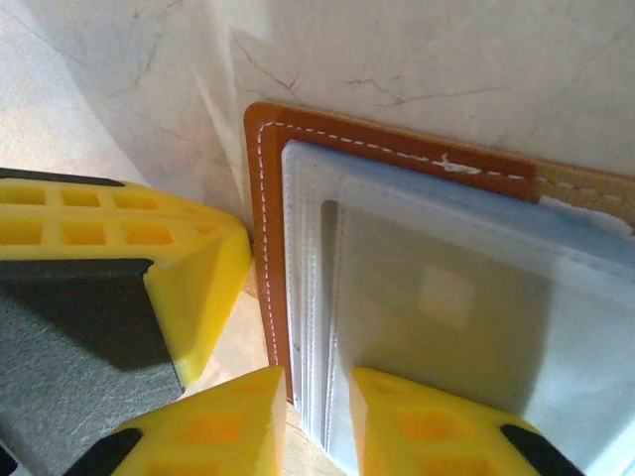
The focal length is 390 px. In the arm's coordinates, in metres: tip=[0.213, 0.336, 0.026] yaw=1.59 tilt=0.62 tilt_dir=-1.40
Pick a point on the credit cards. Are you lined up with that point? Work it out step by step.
Credit cards: pixel (437, 297)
Going straight down, the gripper lands at: (331, 370)
Offset right in the picture ≈ 0.023 m
Offset up in the picture ≈ 0.035 m
Picture right, in the arm's axes = (cos(yaw), sin(yaw)) = (cos(1.59), sin(1.59)) = (-0.019, 1.000)
Picture up, in the arm's axes = (-sin(yaw), cos(yaw)) = (-1.000, -0.019)
Move = offset right × picture right + offset up × picture up = 0.023 × (-0.019, 1.000) + 0.035 × (-1.000, -0.019) = (-0.035, 0.022) m
Target = tip + move = (0.213, 0.336) + (-0.035, 0.022) = (0.178, 0.358) m
Distance to move = √((-0.035)² + 0.022²) = 0.041 m
Lined up (within 0.02 m)? 0.041 ≥ 0.02, so no
